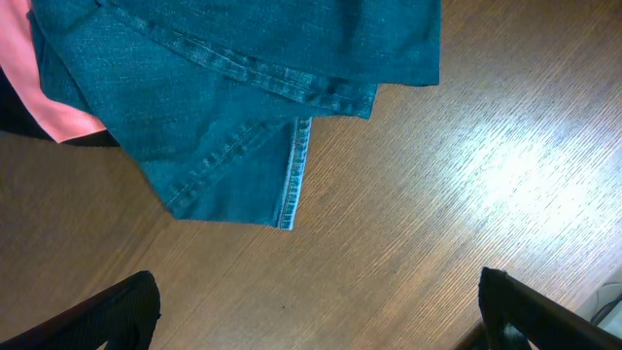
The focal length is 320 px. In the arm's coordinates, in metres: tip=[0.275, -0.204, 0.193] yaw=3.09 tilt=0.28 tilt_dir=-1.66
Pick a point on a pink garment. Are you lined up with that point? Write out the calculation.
Pink garment: at (68, 124)
Going straight down, the gripper lands at: (307, 179)
Error right in the image ~ -0.182 m
Error up in the image ~ 0.050 m
Image right, in the arm's axes = (cos(yaw), sin(yaw)) = (cos(3.09), sin(3.09)) = (-0.999, 0.052)
Image up, in the arm's axes = (-sin(yaw), cos(yaw)) = (-0.052, -0.999)
Move = error right * image right + error up * image up = -0.182 * (-0.999, 0.052) + 0.050 * (-0.052, -0.999) = (0.179, -0.059) m
New position = tip + move = (0.275, -0.204) + (0.179, -0.059) = (0.454, -0.263) m
Distance to move = sqrt(0.179**2 + (-0.059)**2) = 0.188 m
Lined up (within 0.02 m)? 0.188 >= 0.02, so no
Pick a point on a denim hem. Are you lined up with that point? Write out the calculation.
Denim hem: at (303, 122)
Going straight down, the gripper lands at: (307, 179)
Error right in the image ~ -0.003 m
Error up in the image ~ 0.052 m
Image right, in the arm's axes = (cos(yaw), sin(yaw)) = (cos(3.09), sin(3.09)) = (-0.999, 0.052)
Image up, in the arm's axes = (-sin(yaw), cos(yaw)) = (-0.052, -0.999)
Move = error right * image right + error up * image up = -0.003 * (-0.999, 0.052) + 0.052 * (-0.052, -0.999) = (0.000, -0.052) m
New position = tip + move = (0.275, -0.204) + (0.000, -0.052) = (0.275, -0.256) m
Distance to move = sqrt(0.000**2 + (-0.052)**2) = 0.052 m
Lined up (within 0.02 m)? 0.052 >= 0.02, so no
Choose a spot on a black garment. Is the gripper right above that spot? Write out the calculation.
Black garment: at (17, 122)
Going straight down, the gripper lands at: (307, 179)
Error right in the image ~ -0.220 m
Error up in the image ~ 0.051 m
Image right, in the arm's axes = (cos(yaw), sin(yaw)) = (cos(3.09), sin(3.09)) = (-0.999, 0.052)
Image up, in the arm's axes = (-sin(yaw), cos(yaw)) = (-0.052, -0.999)
Move = error right * image right + error up * image up = -0.220 * (-0.999, 0.052) + 0.051 * (-0.052, -0.999) = (0.217, -0.062) m
New position = tip + move = (0.275, -0.204) + (0.217, -0.062) = (0.492, -0.266) m
Distance to move = sqrt(0.217**2 + (-0.062)**2) = 0.226 m
Lined up (within 0.02 m)? 0.226 >= 0.02, so no
